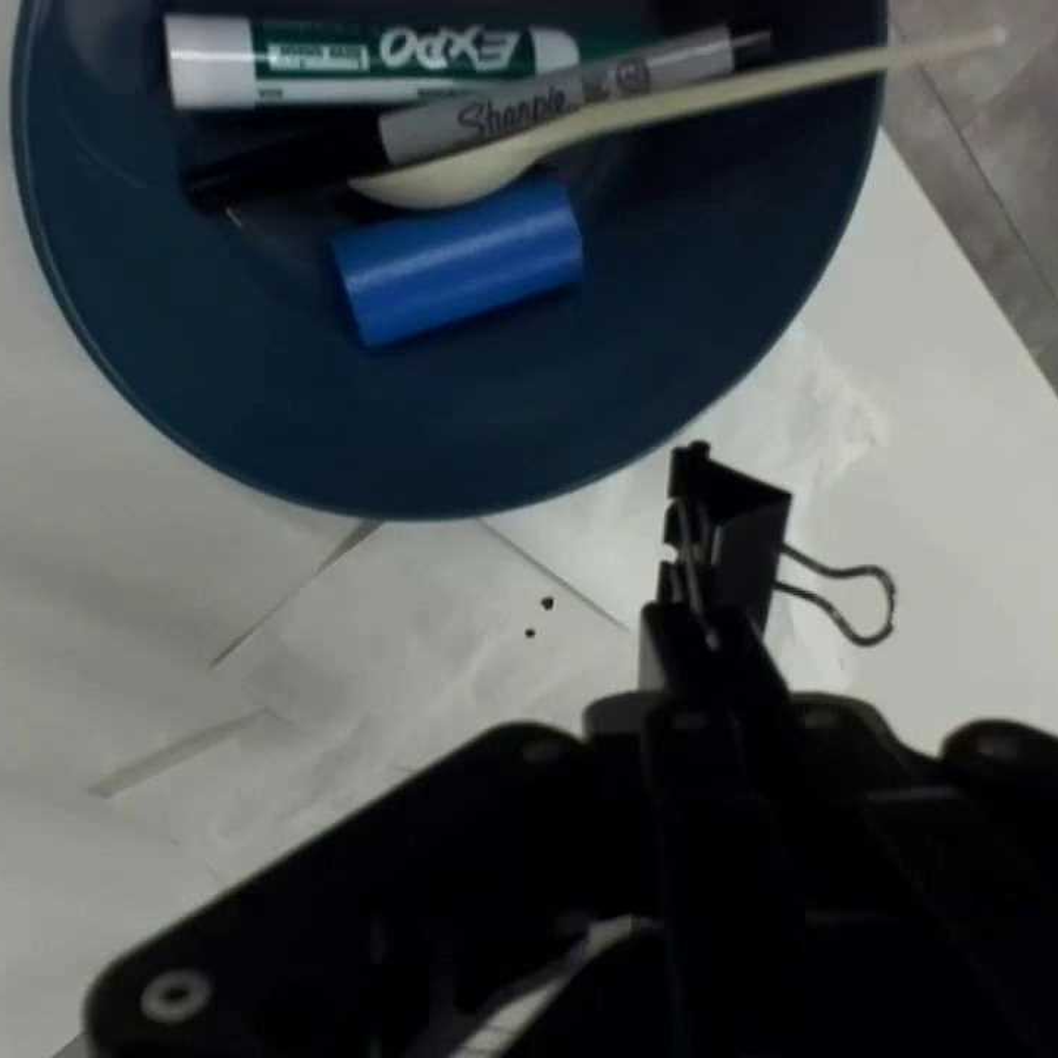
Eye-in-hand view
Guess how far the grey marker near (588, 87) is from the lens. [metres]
0.242 m
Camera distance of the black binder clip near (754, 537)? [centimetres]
16.3 cm
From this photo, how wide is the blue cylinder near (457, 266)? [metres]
0.027 m
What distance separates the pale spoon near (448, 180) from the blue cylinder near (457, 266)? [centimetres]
2.5 cm
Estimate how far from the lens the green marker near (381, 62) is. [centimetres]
24.0 cm
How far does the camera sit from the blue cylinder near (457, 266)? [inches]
10.7 in
